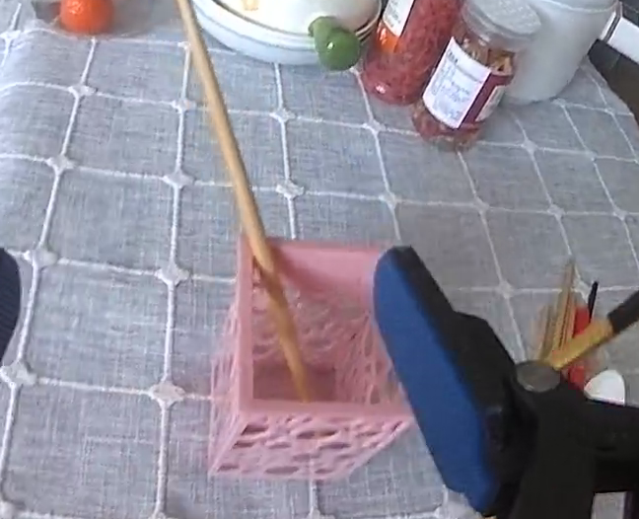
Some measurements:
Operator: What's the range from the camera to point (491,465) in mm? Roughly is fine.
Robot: 78 millimeters.
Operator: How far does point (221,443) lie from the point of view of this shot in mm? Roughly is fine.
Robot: 246 millimeters.
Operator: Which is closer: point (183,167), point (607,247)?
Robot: Point (183,167).
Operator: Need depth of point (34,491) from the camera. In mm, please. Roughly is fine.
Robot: 239 millimeters.
